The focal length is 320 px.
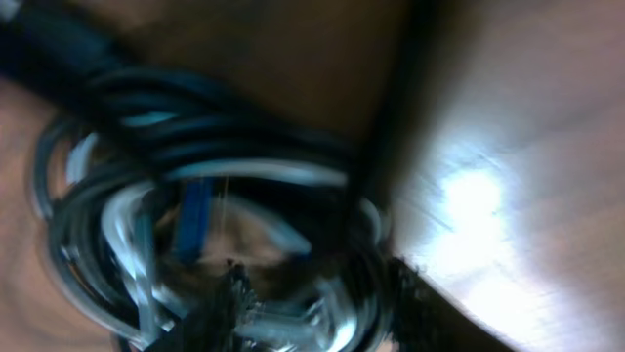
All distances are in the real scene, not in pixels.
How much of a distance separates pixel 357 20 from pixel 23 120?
0.098 m

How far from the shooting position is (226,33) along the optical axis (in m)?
0.072

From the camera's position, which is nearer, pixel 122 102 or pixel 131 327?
pixel 122 102

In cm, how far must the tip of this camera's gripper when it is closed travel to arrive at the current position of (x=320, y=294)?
0.7

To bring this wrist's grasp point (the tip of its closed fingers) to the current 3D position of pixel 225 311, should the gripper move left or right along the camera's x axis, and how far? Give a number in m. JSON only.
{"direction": "left", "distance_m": 0.019}

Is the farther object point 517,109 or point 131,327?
point 131,327

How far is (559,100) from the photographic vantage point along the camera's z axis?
0.071m

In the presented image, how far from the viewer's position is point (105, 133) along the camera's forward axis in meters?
0.088

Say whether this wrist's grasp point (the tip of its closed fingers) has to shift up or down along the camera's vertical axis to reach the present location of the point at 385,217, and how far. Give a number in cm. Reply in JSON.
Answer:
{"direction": "up", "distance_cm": 2.2}

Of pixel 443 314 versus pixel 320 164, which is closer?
pixel 443 314

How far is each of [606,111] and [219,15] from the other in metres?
0.090

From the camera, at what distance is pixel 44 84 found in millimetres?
84

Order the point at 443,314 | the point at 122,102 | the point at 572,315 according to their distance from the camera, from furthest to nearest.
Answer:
the point at 572,315 → the point at 122,102 → the point at 443,314

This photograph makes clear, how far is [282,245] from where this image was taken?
97mm

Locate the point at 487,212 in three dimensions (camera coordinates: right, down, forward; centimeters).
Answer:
(5.0, 1.1, 8.8)

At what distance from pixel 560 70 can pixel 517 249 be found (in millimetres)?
52

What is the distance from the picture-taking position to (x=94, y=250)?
10.5cm

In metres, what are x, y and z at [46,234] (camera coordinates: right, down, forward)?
(-0.097, 0.022, 0.116)

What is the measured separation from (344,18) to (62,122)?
0.272 feet

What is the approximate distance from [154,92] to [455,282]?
0.107 m

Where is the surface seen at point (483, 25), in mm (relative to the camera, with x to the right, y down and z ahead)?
(36, -31, 66)

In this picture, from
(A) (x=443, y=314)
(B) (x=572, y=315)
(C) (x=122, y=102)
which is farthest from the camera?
(B) (x=572, y=315)

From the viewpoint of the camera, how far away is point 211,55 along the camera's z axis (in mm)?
75

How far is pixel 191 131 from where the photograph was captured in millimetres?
83

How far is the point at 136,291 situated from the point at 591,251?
0.143 meters

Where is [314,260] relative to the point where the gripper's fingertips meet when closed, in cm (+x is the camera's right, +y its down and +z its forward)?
(0.2, -0.9, 0.2)

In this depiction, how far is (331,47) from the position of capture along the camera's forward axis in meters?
0.071
